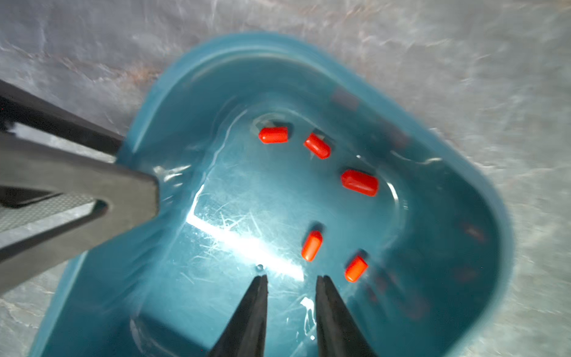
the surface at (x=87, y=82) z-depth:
13.5 cm.
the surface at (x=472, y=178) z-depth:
7.6 cm.
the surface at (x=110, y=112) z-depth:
13.9 cm.
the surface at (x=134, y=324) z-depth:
16.7 cm.
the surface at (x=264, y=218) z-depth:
14.9 cm.
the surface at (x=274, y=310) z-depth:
16.5 cm.
